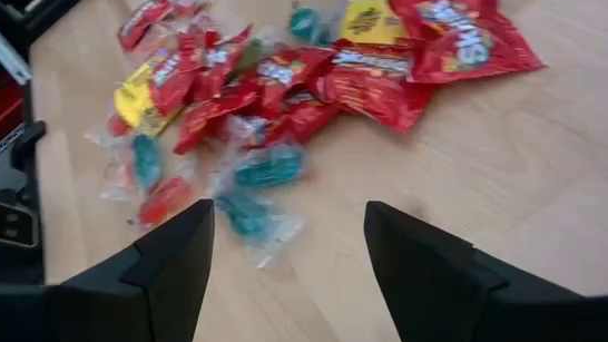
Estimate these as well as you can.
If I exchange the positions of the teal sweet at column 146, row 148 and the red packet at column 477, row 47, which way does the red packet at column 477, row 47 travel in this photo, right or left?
left
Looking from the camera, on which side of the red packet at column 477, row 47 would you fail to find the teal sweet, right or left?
right
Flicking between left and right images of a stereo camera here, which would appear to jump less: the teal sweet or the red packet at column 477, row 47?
the teal sweet
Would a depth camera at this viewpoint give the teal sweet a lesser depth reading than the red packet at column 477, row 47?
no
